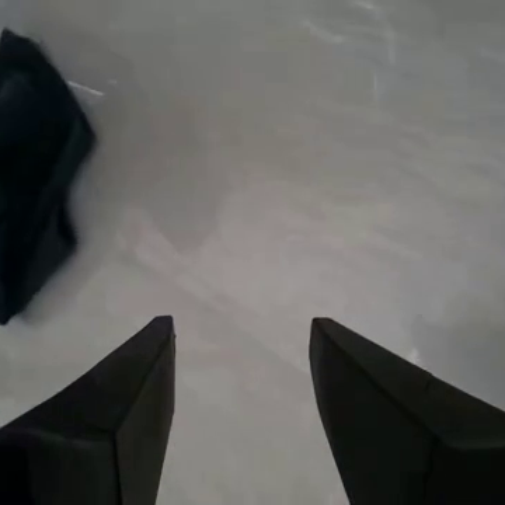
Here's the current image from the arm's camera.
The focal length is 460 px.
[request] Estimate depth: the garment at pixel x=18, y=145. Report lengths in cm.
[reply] 34.6 cm
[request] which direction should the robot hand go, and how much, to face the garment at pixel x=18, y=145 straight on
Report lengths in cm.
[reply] 15.0 cm left and 1.2 cm up
